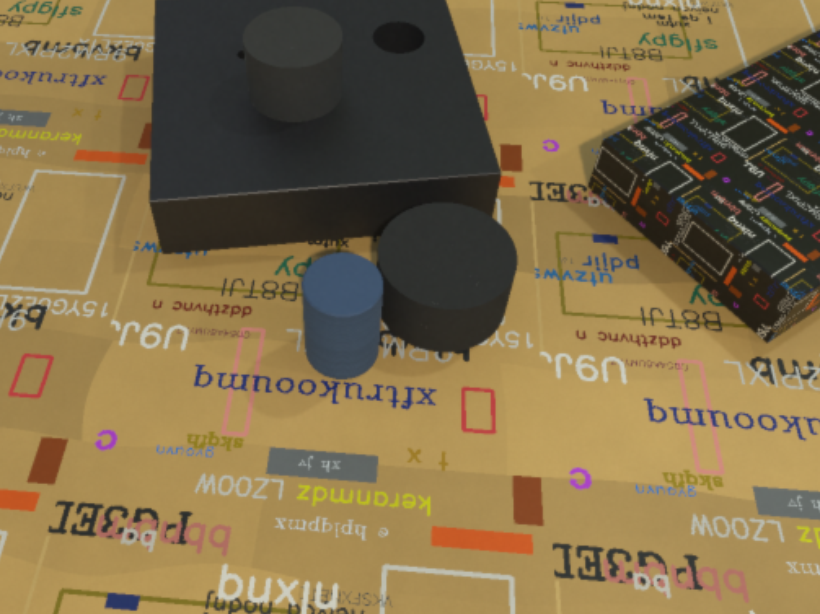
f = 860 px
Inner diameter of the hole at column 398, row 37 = 2.6 centimeters
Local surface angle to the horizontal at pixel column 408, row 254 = 0 deg
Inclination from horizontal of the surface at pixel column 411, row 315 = 90 deg
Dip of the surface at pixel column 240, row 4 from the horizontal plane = 0 deg
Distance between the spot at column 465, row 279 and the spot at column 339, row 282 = 5.4 centimeters
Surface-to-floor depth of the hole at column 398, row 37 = 1.6 centimeters
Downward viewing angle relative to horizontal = 53 deg
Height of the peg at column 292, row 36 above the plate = 3.1 centimeters
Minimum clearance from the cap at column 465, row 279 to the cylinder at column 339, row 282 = 0.7 centimeters
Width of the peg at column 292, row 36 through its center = 4.5 centimeters
